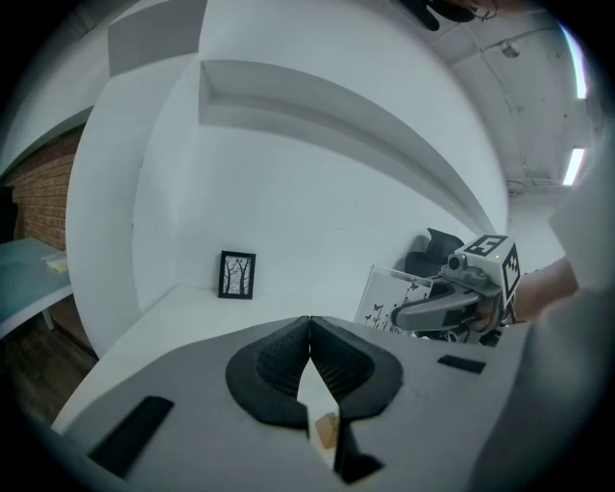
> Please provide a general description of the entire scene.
The photo shows a wide, fisheye view of a white-walled room, with the dark jaws of a gripper in the foreground. A small black-framed picture of bare trees stands against the wall, and to the right another gripper device bearing black-and-white square markers is next to a light panel decorated with dark butterfly shapes. A table stands near a brick wall at the far left, and bright ceiling lights are visible at the upper right.
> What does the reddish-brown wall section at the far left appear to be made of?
Brick
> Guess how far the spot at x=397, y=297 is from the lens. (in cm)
About 13.7 cm
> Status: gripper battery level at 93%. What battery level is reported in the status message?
93%
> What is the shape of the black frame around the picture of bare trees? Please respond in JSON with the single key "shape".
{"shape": "rectangular"}
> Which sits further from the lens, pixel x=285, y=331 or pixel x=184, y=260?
Pixel x=184, y=260
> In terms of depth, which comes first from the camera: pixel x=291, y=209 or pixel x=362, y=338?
Pixel x=362, y=338
